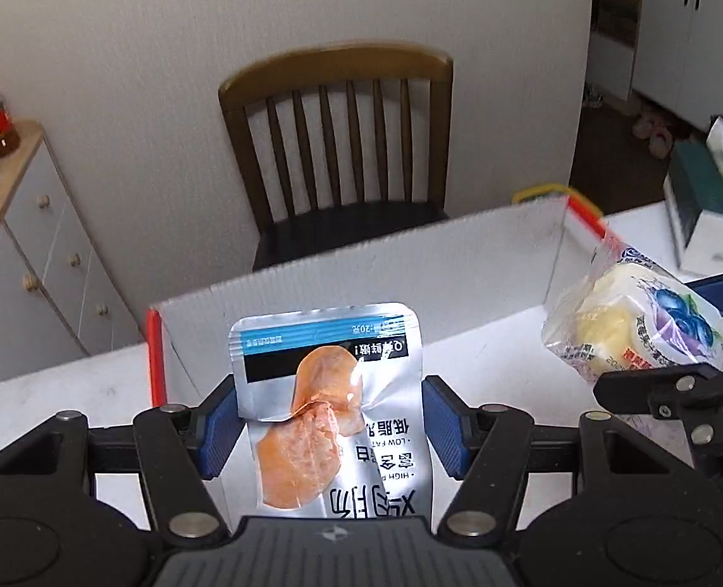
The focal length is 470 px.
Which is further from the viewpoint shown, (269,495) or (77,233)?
(77,233)

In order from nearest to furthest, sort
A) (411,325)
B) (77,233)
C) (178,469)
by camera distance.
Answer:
(178,469) → (411,325) → (77,233)

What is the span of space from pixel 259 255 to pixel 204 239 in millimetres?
167

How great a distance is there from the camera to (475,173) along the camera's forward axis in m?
1.174

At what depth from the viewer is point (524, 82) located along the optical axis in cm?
103.0

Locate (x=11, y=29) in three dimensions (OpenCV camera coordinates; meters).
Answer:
(-0.622, -0.470, 0.572)

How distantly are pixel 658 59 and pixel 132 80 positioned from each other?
238.5cm

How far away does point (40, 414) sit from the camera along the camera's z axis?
0.316 meters

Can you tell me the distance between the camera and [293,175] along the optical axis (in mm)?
998

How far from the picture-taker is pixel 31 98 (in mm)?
676

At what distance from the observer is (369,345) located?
0.164 metres

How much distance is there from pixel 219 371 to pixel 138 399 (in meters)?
0.089

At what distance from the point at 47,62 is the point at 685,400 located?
0.966 meters

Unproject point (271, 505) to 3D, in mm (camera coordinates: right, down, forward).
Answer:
(-27, 67, 137)

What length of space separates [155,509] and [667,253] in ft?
1.589

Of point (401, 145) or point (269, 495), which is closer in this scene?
point (269, 495)

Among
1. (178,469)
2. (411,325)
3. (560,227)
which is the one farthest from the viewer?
(560,227)

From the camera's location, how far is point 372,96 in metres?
0.904

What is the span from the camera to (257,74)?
31.40 inches

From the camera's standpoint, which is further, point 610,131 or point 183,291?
point 610,131

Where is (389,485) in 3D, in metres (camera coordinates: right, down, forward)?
(0.009, 0.062, 0.143)

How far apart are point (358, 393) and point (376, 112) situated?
2.842ft

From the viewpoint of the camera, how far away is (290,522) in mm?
60
